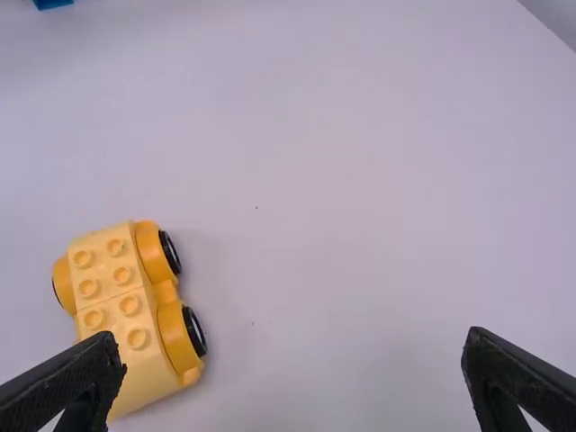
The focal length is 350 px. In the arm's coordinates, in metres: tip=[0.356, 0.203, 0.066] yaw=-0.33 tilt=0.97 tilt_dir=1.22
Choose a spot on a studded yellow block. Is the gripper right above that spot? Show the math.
Studded yellow block: at (114, 279)
Going straight down, the gripper lands at: (285, 383)
Offset right in the image ≈ -0.082 m
Offset up in the image ≈ 0.042 m
Image right, in the arm's axes = (cos(yaw), sin(yaw)) = (cos(-0.33), sin(-0.33)) = (0.946, -0.324)
Image up, in the arm's axes = (-sin(yaw), cos(yaw)) = (0.324, 0.946)
Move = offset right * image right + offset up * image up = -0.082 * (0.946, -0.324) + 0.042 * (0.324, 0.946) = (-0.064, 0.066) m
Goal = tip + move = (0.356, 0.203) + (-0.064, 0.066) = (0.292, 0.269) m
Distance to move = sqrt((-0.064)^2 + 0.066^2) = 0.092 m
Lined up (within 0.02 m)? 0.092 >= 0.02, so no
